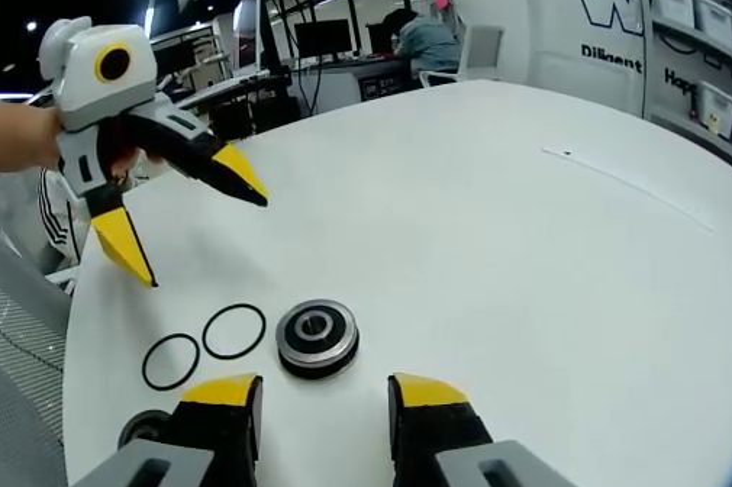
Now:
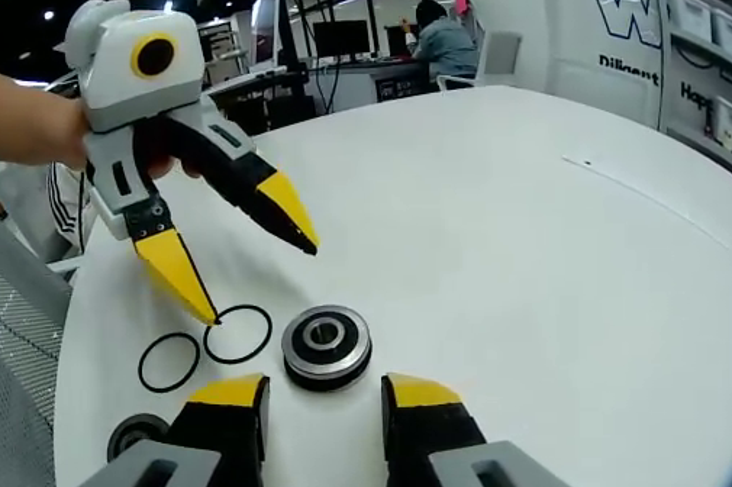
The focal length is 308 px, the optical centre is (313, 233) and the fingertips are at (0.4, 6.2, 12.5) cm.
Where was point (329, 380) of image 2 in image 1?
[321, 368]
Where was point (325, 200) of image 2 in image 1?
[311, 199]
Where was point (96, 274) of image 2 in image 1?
[92, 281]
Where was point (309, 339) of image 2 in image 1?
[300, 331]
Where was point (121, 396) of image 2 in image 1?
[126, 396]
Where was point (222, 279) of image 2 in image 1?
[215, 278]
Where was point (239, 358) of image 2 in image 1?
[237, 353]
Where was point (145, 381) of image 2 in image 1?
[149, 381]
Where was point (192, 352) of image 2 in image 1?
[192, 351]
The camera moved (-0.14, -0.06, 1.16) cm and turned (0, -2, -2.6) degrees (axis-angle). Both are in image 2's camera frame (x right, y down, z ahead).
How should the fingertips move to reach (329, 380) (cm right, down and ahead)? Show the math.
Same point in image 1: (321, 368)
Lens distortion: too large to triangulate
Depth ≈ 12.2 cm
Right of the camera ≈ 0.7 cm
Down from the camera ≈ 6.3 cm
From the fingertips = (right, down, depth) − fingertips = (0.7, 6.3, 12.2) − (0.4, 6.2, 12.5) = (0.3, 0.1, -0.3) cm
Would closing now pinch that exact spot? yes
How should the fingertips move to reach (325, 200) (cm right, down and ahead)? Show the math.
Same point in image 1: (311, 199)
Lens distortion: small
Corrected for the turn = (311, 199) rotated by (0, 2, 2.6) degrees = (323, 199)
Shift in x = 323 − 325 = -2 px, too small to triangulate
Depth ≈ 28.8 cm
Right of the camera = (x − centre x) × depth ÷ focal length = (325 − 313) × 28.8 ÷ 308 = 1.1 cm
Down from the camera = (y − centre y) × depth ÷ focal length = (200 − 233) × 28.8 ÷ 308 = -3.1 cm
From the fingertips = (right, down, depth) − fingertips = (1.1, -3.1, 28.8) − (0.4, 6.2, 12.5) = (0.7, -9.3, 16.3) cm
Would closing now pinch that exact spot? no
